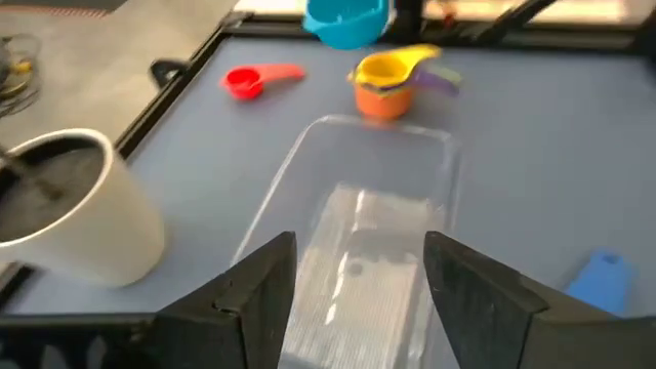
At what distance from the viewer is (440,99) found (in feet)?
1.614

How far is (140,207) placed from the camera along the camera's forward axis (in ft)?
1.114

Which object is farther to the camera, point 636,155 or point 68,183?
point 636,155

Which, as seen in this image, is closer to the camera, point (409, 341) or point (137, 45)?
point (409, 341)

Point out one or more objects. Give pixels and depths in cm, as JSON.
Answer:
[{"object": "basket", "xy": [358, 221], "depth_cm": 37.8}]

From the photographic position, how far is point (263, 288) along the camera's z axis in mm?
71

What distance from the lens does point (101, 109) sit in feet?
6.649

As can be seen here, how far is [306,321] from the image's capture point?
31.9 centimetres

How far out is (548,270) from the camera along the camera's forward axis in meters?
0.325

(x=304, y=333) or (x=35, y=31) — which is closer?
(x=304, y=333)

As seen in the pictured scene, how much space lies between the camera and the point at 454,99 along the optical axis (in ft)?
1.605

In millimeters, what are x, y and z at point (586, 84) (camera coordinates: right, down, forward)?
(372, -150, 478)

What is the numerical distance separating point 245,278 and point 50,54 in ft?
11.157

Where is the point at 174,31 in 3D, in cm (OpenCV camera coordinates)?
(-118.9, -119.3, 250.7)

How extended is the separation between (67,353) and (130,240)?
341 mm

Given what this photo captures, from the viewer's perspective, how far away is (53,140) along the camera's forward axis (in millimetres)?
328

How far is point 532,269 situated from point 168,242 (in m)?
0.401

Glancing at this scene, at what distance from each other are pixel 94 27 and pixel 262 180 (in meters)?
3.219
